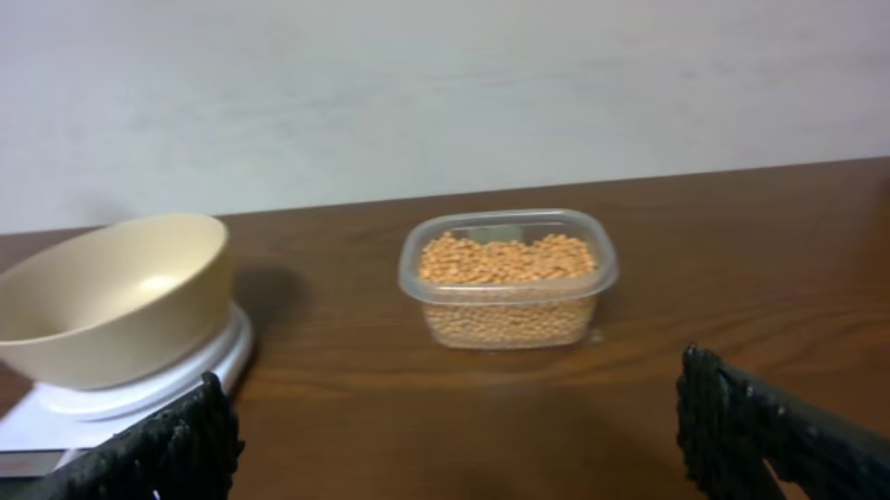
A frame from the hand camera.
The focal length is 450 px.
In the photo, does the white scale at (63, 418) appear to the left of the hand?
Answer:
Yes
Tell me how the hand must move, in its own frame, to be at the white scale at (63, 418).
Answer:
Left 263 mm, down 166 mm, forward 159 mm
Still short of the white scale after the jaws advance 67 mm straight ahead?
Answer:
Yes
